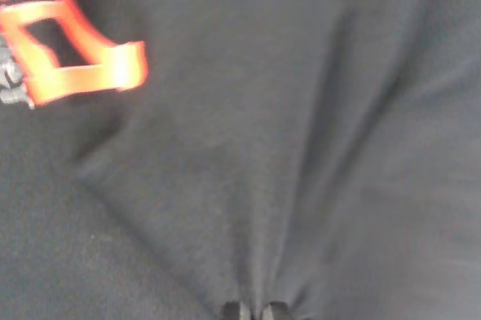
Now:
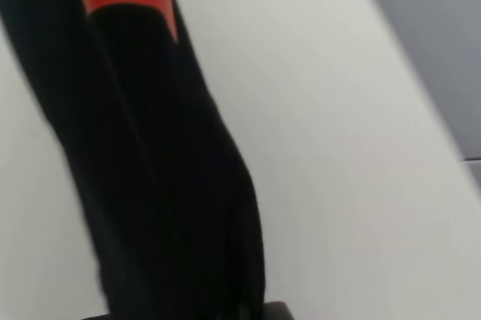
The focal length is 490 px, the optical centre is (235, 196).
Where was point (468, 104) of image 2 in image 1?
out of view
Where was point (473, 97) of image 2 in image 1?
out of view
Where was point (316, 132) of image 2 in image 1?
out of view
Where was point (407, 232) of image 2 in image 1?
out of view
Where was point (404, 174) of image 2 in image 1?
out of view
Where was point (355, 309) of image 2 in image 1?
out of view
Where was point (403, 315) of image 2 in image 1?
out of view
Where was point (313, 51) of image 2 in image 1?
out of view
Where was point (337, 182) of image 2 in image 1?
out of view
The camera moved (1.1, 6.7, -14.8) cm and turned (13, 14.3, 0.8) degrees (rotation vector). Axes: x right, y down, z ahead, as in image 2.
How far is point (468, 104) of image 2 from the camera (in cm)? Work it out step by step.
Same point in image 1: out of view, so can't triangulate
Depth: about 48.9 cm
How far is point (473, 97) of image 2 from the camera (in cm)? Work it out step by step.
Same point in image 1: out of view, so can't triangulate
Depth: about 48.1 cm
